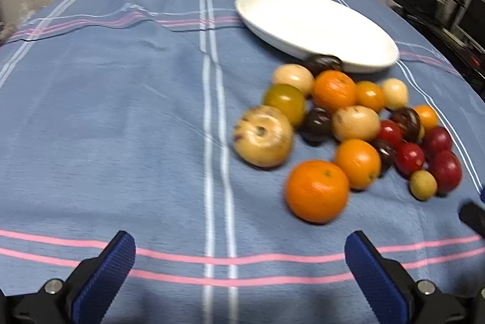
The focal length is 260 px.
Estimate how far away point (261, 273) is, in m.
0.136
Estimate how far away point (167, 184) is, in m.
0.175
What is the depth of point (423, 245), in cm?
15.3
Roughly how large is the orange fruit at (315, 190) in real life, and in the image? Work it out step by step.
Real size ≈ 4.1 cm
Opposite edges: (306, 220), (326, 161)
Size in the image = √((326 − 306)² + (220 − 161)²) = 62 px
